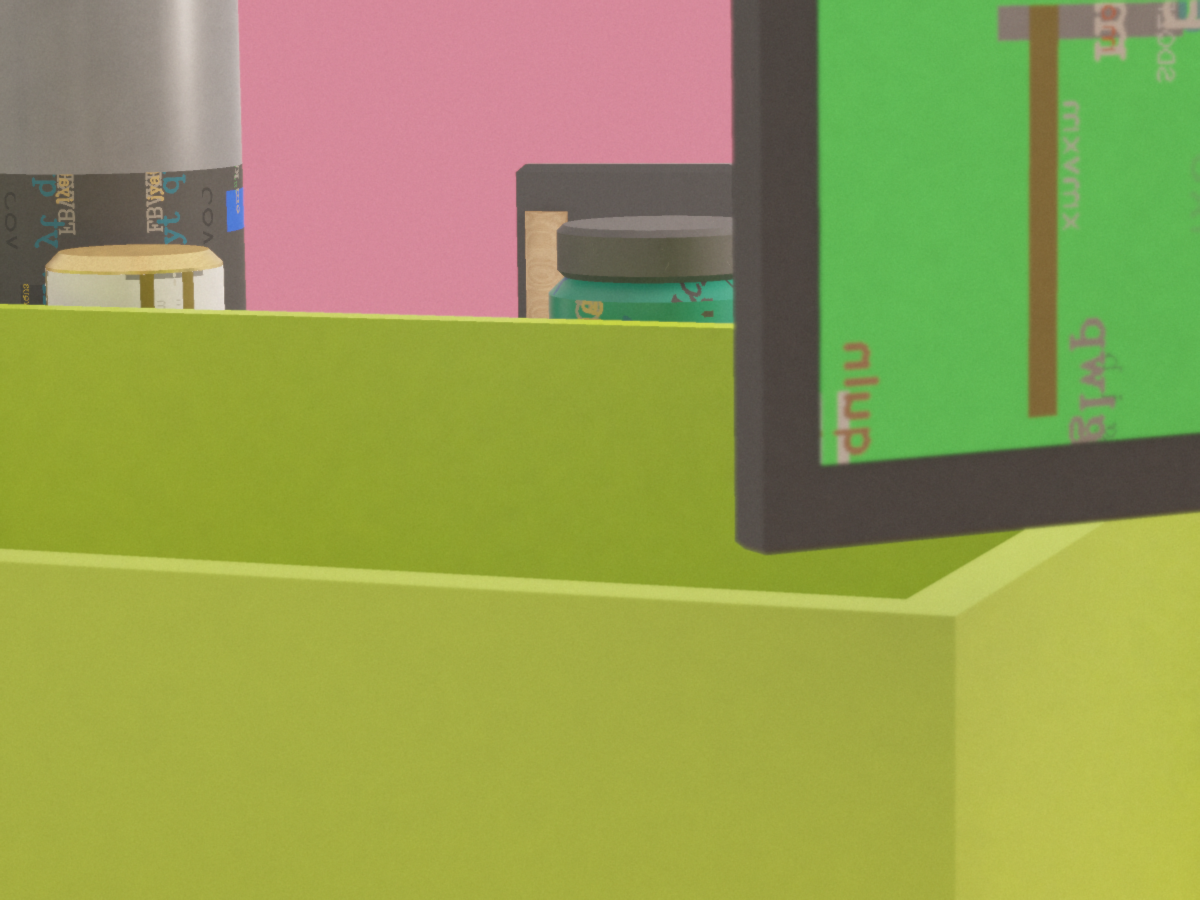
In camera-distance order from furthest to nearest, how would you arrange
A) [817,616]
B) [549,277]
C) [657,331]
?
[549,277], [657,331], [817,616]

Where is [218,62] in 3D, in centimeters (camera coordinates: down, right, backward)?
(-12.2, -12.0, -113.0)

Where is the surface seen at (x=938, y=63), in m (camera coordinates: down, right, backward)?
(-0.052, 0.046, -0.487)

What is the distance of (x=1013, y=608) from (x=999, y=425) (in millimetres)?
84

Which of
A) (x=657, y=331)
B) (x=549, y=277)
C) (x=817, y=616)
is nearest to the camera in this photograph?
(x=817, y=616)

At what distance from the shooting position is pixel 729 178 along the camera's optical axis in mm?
2266

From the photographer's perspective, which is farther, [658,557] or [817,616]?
[658,557]

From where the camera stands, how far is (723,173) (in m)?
2.266

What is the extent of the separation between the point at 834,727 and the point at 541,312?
5.732 ft

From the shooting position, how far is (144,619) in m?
0.598

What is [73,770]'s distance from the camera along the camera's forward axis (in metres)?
0.607

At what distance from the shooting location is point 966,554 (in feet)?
3.120

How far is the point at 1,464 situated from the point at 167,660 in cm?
47.3

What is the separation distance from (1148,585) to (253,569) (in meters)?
0.174

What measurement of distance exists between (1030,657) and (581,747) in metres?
0.076

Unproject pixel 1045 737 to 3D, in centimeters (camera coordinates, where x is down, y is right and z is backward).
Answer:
(4.8, 7.4, -59.9)

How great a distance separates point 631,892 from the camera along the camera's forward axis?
1.875 ft

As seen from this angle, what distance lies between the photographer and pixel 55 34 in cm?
110.5

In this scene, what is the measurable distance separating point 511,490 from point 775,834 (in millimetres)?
442

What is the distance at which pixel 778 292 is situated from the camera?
481 mm

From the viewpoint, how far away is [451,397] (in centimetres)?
100.1

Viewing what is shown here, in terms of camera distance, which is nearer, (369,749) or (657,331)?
(369,749)
